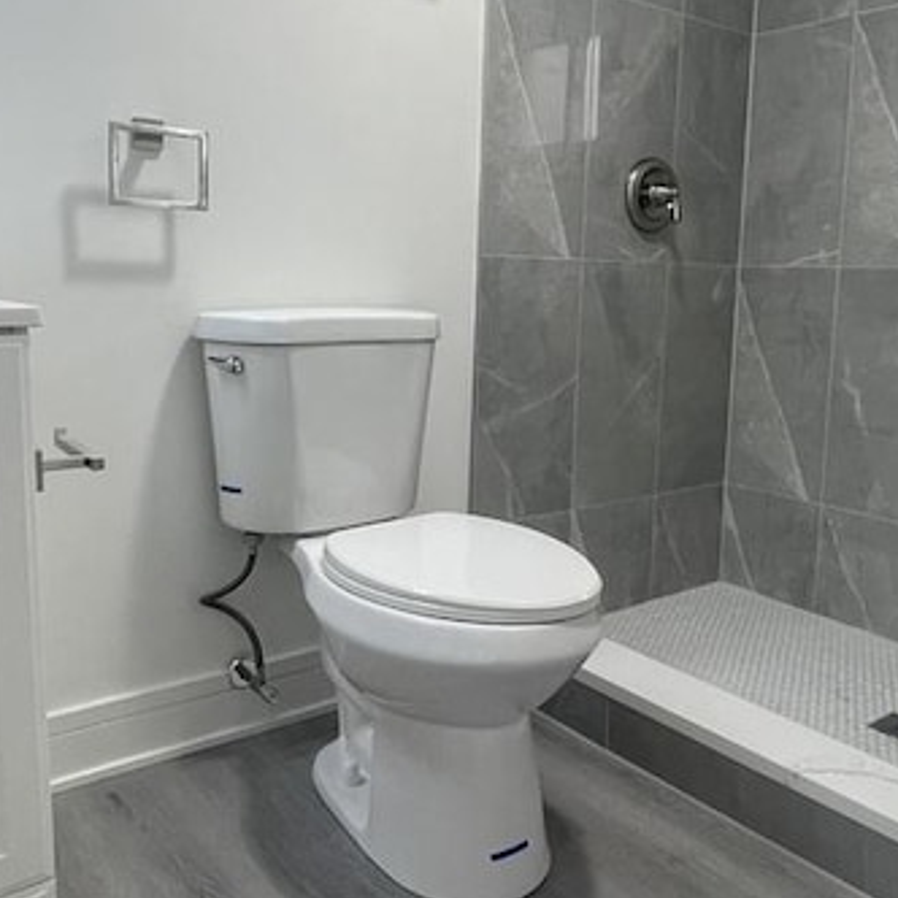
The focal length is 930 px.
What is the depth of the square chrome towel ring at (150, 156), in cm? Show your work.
Edges: (106, 165), (210, 165)
Actual size ~ 16.9 cm
Size in pixels = 210 - 106 = 104 px
Distance = focal length * actual size / size in pixels = 930 * 16.9 / 104 = 151.1 cm
